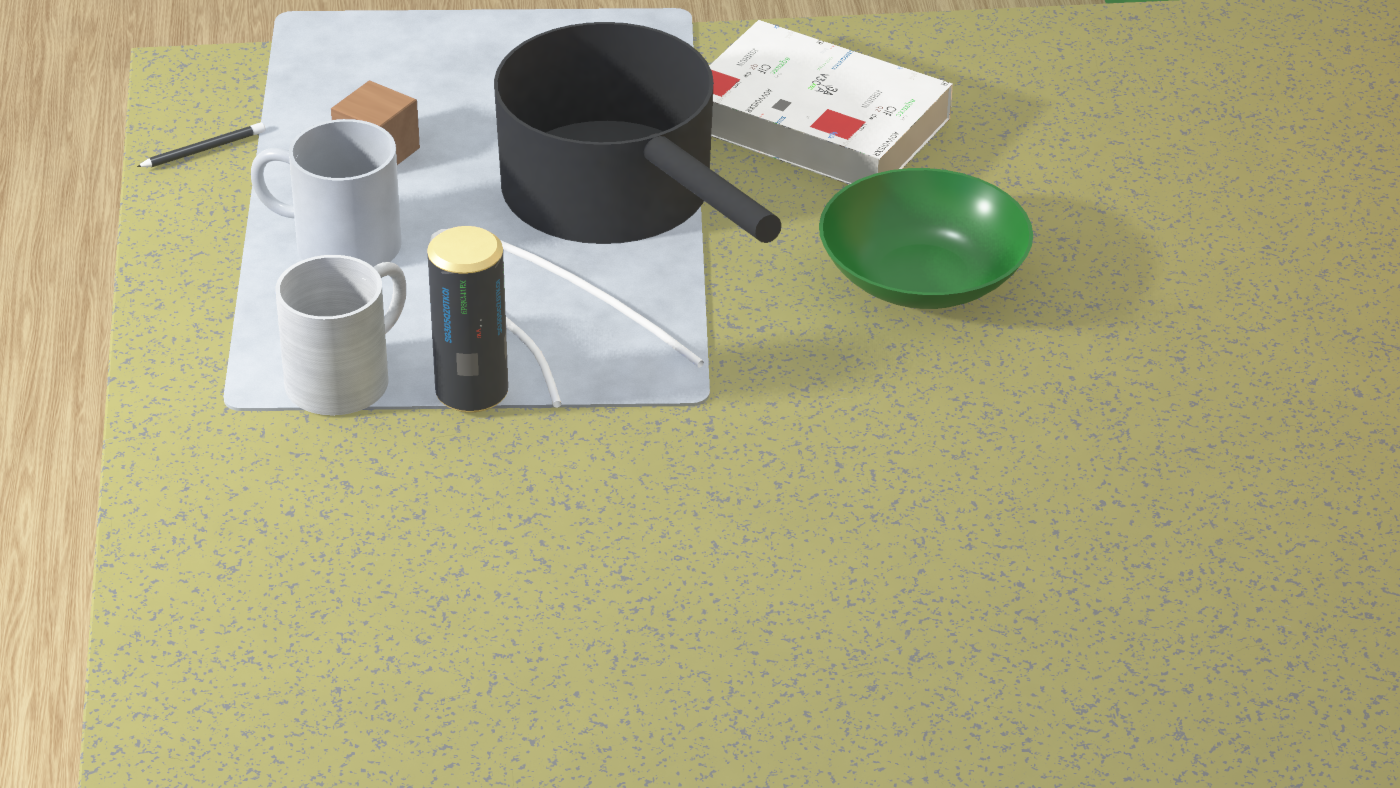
Query: Please compare pixel x=912, y=663 and the pen seen at x=203, y=145 and say which is nearer to the camera.
Result: Pixel x=912, y=663.
Query: distance pixel x=552, y=133 and the mug seen at x=339, y=190
Measure in m.
Result: 0.25 meters.
Query: What's the depth to the mug seen at x=339, y=190 (m)?
Result: 2.40 meters.
Query: Say which is more distant from the camera: pixel x=1206, y=236 or pixel x=688, y=1.
Result: Pixel x=688, y=1.
Query: Please give distance of pixel x=688, y=1 from the pen seen at x=203, y=145. Measure in m.
Result: 1.57 meters.
